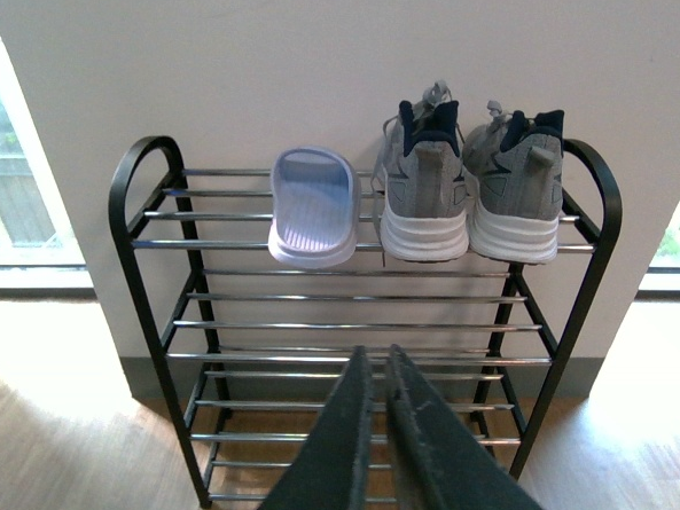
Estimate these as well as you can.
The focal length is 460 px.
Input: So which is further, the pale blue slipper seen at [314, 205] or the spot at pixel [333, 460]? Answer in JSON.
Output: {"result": "pale blue slipper seen at [314, 205]"}
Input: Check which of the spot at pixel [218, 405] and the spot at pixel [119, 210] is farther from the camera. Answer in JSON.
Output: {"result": "spot at pixel [218, 405]"}
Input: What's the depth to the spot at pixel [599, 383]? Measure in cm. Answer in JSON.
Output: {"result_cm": 100.5}
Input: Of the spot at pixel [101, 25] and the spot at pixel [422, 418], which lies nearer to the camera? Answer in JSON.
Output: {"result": "spot at pixel [422, 418]"}
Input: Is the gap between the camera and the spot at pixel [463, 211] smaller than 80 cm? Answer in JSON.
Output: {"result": true}
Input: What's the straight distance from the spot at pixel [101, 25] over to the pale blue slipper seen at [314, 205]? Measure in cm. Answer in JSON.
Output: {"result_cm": 32.7}
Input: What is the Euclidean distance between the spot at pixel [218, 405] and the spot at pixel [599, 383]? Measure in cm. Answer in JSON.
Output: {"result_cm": 82.6}
